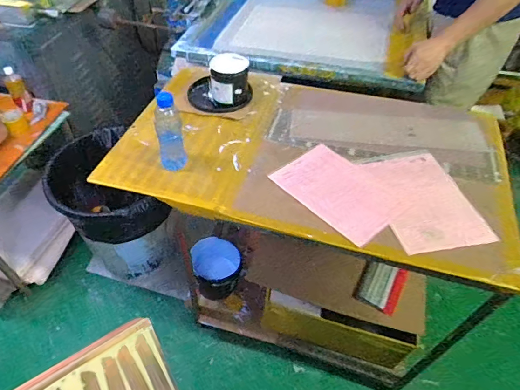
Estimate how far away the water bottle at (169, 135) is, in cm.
96.0
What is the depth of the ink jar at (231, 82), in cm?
118.7
